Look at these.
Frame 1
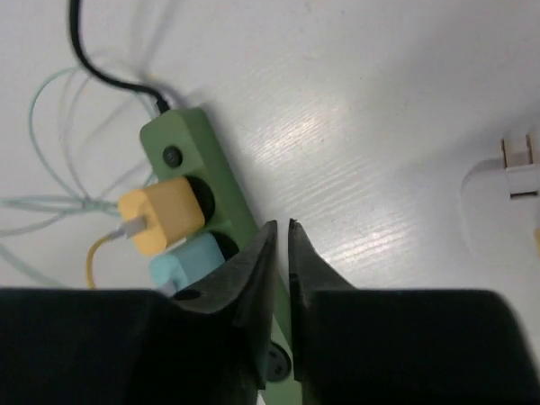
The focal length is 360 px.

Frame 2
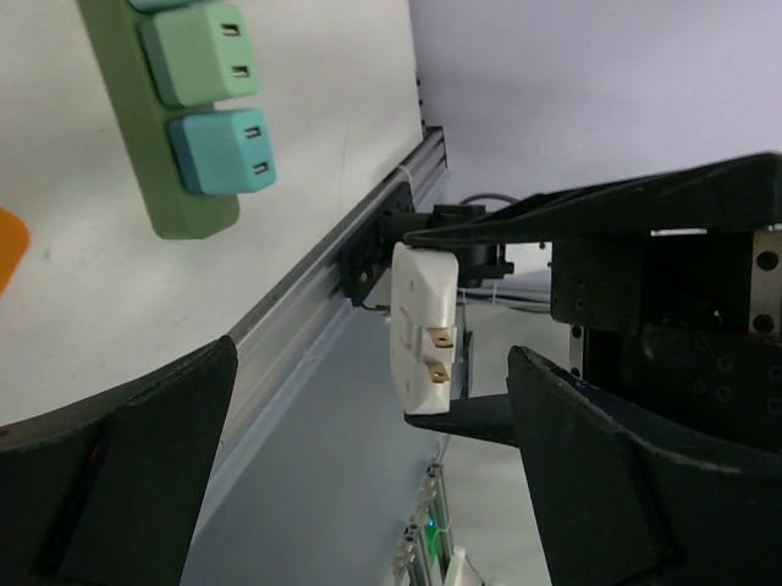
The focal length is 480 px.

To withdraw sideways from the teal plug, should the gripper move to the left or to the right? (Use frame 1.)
right
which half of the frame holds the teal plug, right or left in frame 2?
left
